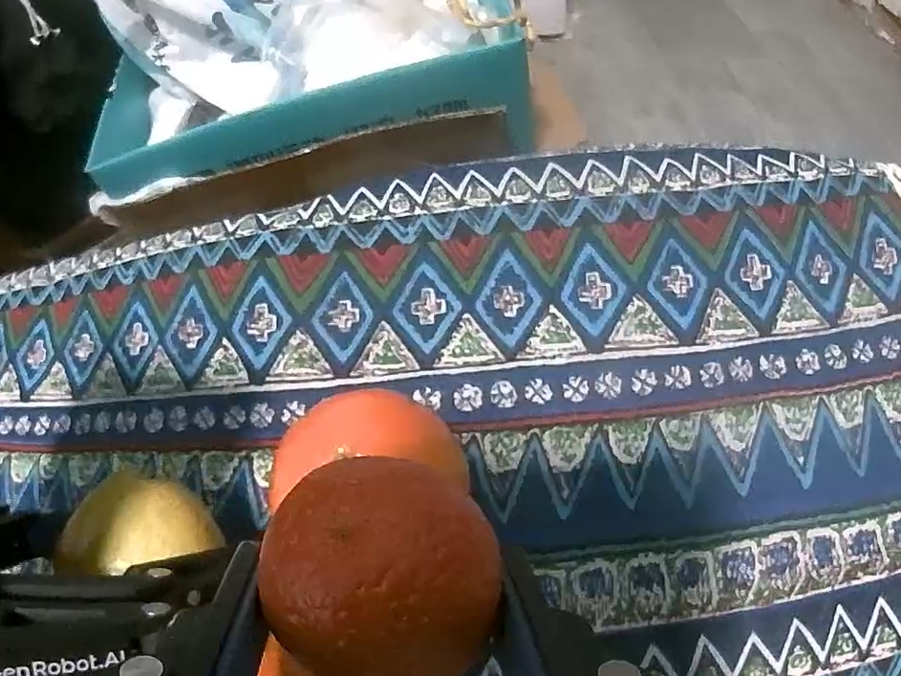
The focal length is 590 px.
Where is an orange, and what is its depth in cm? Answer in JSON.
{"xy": [379, 561], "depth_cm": 8.9}
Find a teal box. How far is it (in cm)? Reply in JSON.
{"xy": [480, 77], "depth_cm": 36.6}
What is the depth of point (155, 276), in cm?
27.4
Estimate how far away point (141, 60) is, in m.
0.42
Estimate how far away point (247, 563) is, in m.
0.11
